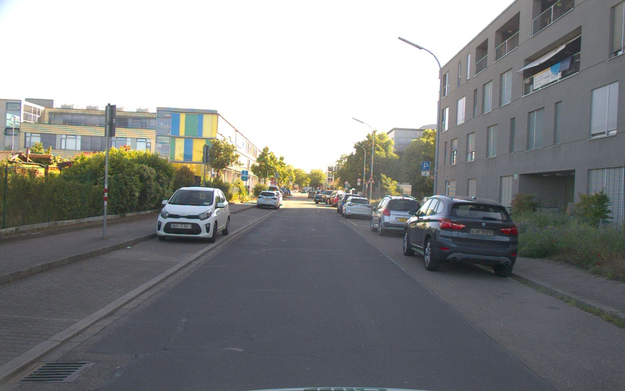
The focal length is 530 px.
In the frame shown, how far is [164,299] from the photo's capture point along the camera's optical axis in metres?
7.59

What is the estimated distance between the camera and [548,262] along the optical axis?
13.0 metres

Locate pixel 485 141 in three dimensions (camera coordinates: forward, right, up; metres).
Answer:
(43.42, 13.84, 3.96)

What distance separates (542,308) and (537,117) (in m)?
28.8

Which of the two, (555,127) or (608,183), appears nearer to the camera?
(608,183)

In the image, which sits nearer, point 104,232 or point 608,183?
point 104,232

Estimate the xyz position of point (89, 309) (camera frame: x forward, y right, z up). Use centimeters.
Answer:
(673, -292, -143)

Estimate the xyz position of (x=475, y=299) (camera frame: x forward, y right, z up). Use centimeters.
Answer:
(844, 254, -164)

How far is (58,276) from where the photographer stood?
8679mm

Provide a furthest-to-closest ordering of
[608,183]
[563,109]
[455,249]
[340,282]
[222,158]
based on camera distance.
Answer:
[222,158] > [563,109] > [608,183] > [455,249] > [340,282]

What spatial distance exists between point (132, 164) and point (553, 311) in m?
16.2

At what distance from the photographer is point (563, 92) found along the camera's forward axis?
99.8ft

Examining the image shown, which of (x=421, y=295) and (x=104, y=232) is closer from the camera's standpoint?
(x=421, y=295)

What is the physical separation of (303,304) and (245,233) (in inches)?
475

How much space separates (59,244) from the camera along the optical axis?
1164cm

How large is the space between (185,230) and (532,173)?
28.5 m

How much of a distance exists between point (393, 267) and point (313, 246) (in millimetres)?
3997

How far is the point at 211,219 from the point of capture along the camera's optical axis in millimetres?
14613

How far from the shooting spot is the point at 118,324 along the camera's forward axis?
6247mm

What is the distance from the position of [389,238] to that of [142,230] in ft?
27.9

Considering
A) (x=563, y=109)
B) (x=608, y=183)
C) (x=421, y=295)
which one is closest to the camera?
(x=421, y=295)

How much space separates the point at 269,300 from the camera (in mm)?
7615

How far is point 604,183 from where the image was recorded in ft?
85.7
